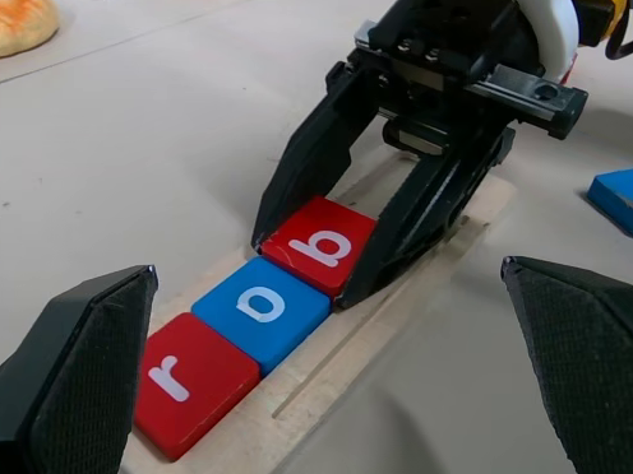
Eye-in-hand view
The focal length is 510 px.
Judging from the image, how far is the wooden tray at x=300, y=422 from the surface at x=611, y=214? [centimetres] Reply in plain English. The distance of the wooden tray at x=300, y=422 from the surface at x=611, y=214 is about 15.3 cm.
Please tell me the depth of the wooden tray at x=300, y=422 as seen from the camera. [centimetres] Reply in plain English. From the lens, the wooden tray at x=300, y=422 is about 12.2 cm away.
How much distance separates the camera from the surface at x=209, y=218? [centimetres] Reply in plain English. Seen from the camera, the surface at x=209, y=218 lies at a depth of 18.4 cm.
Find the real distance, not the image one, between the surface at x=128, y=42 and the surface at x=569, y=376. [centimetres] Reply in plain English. The actual distance between the surface at x=128, y=42 and the surface at x=569, y=376 is close to 33.1 cm.
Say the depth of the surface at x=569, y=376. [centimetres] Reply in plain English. Seen from the camera, the surface at x=569, y=376 lies at a depth of 8.2 cm.
